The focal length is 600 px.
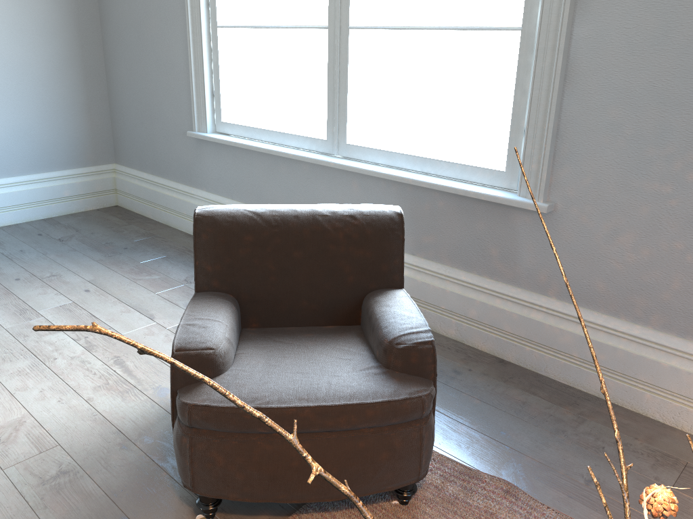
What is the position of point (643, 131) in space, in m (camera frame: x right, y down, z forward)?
(1.09, -0.46, 2.21)

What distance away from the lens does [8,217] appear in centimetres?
458

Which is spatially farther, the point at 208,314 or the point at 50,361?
the point at 50,361

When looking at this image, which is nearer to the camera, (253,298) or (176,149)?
(253,298)

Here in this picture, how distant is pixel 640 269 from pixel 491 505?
43.4 inches

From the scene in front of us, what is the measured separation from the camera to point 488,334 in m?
2.85

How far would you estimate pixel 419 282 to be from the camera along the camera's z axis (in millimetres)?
3066

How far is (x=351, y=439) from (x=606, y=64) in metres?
1.66

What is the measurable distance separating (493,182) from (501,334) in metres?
0.71

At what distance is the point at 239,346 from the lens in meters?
2.06

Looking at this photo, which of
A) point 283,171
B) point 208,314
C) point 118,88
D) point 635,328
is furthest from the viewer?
point 118,88

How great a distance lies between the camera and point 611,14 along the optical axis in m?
2.20

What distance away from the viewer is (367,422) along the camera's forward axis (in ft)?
5.51

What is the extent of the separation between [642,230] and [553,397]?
78 cm

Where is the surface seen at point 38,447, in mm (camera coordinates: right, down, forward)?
(-1101, 687, 2144)

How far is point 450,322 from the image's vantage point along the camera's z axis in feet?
9.81

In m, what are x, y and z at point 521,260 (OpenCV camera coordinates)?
(0.78, 0.02, 2.69)

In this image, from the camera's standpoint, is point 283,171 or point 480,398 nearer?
point 480,398

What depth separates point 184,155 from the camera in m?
4.37

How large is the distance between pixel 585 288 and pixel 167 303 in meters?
2.16

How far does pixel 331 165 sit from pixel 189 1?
5.19ft

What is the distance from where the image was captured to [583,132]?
2.36 m

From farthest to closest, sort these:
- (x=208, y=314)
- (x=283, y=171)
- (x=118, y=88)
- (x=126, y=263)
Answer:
1. (x=118, y=88)
2. (x=126, y=263)
3. (x=283, y=171)
4. (x=208, y=314)
